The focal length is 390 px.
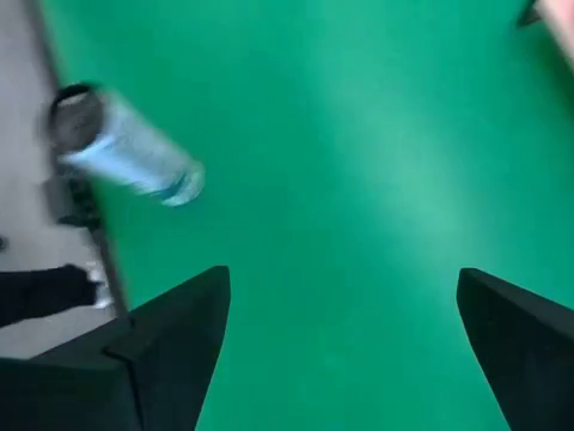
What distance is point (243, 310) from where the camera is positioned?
39.5cm

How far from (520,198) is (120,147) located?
1.194 feet

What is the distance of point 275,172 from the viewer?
416 mm

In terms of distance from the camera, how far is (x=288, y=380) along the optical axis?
1.230 ft

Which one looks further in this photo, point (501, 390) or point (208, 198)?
point (208, 198)

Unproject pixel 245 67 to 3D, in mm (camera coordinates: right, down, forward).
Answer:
(-46, -169, 446)

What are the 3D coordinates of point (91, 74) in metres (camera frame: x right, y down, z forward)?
(-0.237, -0.171, 0.484)

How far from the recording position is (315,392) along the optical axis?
368mm

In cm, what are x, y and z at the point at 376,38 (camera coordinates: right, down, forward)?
(9.9, -19.6, 42.4)

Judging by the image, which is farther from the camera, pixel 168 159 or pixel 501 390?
pixel 168 159

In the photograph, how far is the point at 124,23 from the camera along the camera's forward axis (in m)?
0.489

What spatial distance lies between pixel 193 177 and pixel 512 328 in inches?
14.59

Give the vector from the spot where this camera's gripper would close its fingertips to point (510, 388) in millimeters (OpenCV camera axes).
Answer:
(31, 18, -28)

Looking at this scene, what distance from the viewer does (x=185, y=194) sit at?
1.360ft

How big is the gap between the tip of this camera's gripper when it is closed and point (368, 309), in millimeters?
282

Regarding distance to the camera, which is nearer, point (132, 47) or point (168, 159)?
point (168, 159)

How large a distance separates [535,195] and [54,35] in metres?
0.594

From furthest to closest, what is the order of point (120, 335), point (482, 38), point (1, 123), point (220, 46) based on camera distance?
point (1, 123), point (220, 46), point (482, 38), point (120, 335)

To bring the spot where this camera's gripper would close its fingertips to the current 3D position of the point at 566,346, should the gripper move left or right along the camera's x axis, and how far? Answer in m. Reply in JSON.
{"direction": "right", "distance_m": 0.032}

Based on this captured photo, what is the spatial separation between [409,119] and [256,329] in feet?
0.881

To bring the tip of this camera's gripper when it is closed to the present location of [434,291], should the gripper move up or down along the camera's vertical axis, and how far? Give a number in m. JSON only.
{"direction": "down", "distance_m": 0.054}

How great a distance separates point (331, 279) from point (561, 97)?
0.298 m

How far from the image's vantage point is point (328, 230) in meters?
0.394

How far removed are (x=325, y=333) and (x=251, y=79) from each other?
28.8 cm

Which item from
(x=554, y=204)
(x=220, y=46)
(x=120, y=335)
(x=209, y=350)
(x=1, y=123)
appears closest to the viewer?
(x=120, y=335)

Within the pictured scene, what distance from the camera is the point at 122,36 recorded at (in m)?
0.486

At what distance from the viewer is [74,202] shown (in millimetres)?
412
